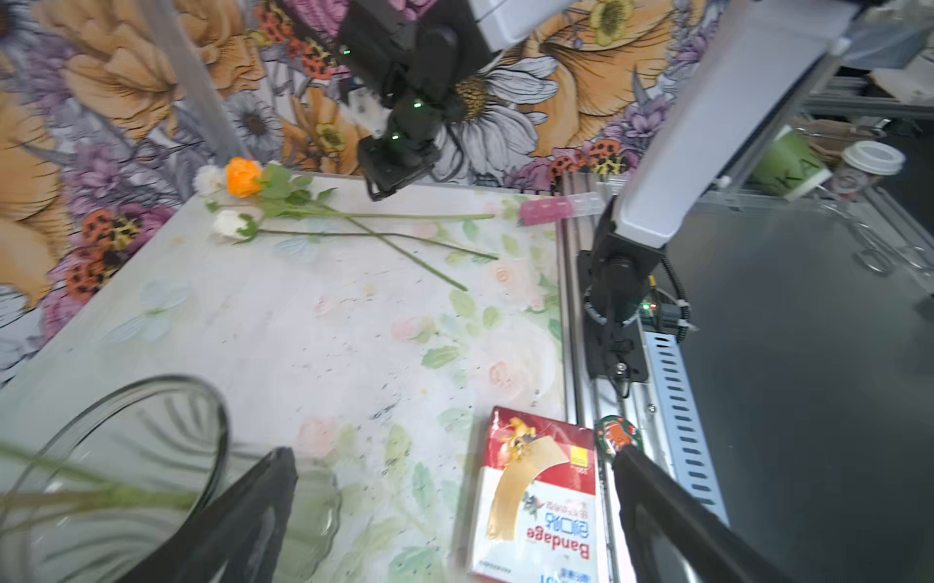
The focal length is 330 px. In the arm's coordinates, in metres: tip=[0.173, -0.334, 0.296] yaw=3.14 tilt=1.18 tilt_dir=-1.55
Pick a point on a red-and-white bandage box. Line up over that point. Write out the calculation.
Red-and-white bandage box: pixel (535, 499)
Where the gripper would land: (466, 547)
Offset right in the image ≈ 0.064 m
Offset up in the image ≈ 0.030 m
Image right, in the arm's axes = (cos(yaw), sin(yaw)) = (cos(3.14), sin(3.14)) = (-1.000, 0.002)
Image up, in the arm's axes = (-sin(yaw), cos(yaw)) = (-0.002, -1.000)
Move = offset right × image right + offset up × image up = 0.064 × (-1.000, 0.002) + 0.030 × (-0.002, -1.000) = (-0.064, -0.030) m
Target = tip + move = (0.173, -0.334) + (-0.064, -0.030) = (0.109, -0.364) m
Length of the move = √((-0.064)² + (-0.030)²) = 0.071 m
Lined up already (within 0.02 m)? 0.071 ≥ 0.02, so no
